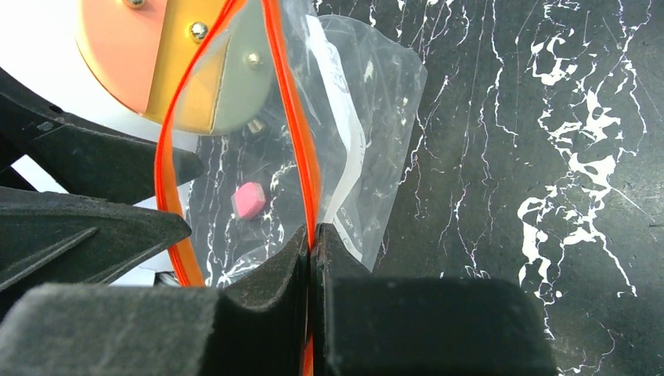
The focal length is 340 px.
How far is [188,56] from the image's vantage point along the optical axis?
0.39 meters

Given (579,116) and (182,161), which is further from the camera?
(579,116)

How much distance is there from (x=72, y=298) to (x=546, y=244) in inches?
11.61

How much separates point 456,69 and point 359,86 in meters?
0.10

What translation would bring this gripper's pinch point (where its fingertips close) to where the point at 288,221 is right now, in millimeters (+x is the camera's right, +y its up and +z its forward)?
(-49, -22, 295)

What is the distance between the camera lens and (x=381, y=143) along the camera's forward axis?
0.36 m

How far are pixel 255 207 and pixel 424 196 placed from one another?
24.6cm

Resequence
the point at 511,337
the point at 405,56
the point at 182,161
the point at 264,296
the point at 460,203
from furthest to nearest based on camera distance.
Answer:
1. the point at 405,56
2. the point at 460,203
3. the point at 182,161
4. the point at 264,296
5. the point at 511,337

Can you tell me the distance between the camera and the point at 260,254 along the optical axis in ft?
1.56

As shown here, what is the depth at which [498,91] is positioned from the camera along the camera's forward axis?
0.969 feet

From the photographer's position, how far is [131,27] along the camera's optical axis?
0.34 metres

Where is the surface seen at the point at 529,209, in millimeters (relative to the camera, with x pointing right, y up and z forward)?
(157, -14, 268)

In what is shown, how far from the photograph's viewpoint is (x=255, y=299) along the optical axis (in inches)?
2.71

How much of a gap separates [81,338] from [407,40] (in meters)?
0.39

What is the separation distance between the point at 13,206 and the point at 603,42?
1.192 ft

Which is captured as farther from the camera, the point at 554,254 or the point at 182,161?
the point at 554,254

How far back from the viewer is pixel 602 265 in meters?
0.23

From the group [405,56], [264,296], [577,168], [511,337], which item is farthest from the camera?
[405,56]

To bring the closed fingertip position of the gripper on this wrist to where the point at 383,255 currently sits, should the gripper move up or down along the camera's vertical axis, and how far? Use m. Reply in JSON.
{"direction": "down", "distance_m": 0.049}

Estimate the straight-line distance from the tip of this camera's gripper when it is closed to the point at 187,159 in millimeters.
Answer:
102

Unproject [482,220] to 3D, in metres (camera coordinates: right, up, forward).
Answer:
(0.129, -0.025, 0.290)

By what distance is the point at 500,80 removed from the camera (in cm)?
29.5

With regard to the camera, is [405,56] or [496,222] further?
[405,56]

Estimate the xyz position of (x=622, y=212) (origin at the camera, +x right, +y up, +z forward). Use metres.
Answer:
(0.200, -0.015, 0.231)

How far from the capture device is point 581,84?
0.839 feet

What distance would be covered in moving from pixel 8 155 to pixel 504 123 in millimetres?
336

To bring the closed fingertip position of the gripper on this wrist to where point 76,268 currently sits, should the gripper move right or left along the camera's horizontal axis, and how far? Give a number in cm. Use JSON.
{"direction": "left", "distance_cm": 10.3}
